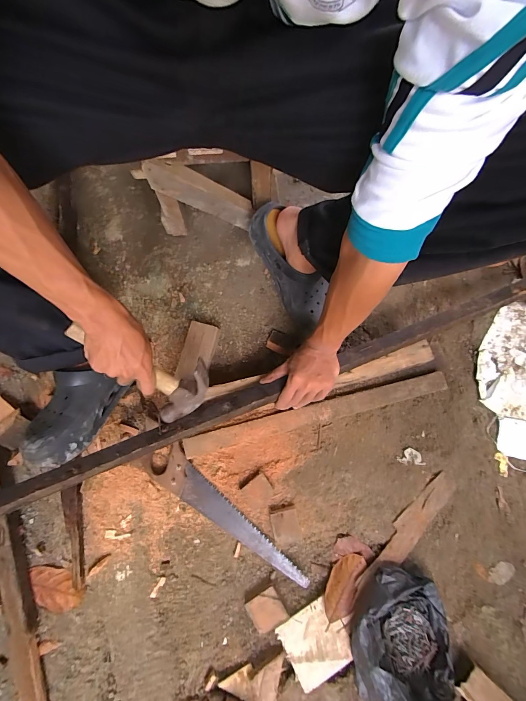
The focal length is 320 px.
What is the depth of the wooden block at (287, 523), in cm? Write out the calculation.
Edges: (280, 507), (289, 545)
Real size ≈ 7.3 cm
Size in the image = √((289 − 280)² + (545 − 507)²) = 39 px
Depth = focal length × real size ÷ size in the image = 320 × 7.3 ÷ 39 = 59.9 cm
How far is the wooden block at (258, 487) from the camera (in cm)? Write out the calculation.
Edges: (268, 479), (245, 502)
Real size ≈ 6.2 cm
Size in the image = √((268 − 245)² + (502 − 479)²) = 33 px
Depth = focal length × real size ÷ size in the image = 320 × 6.2 ÷ 33 = 60.1 cm
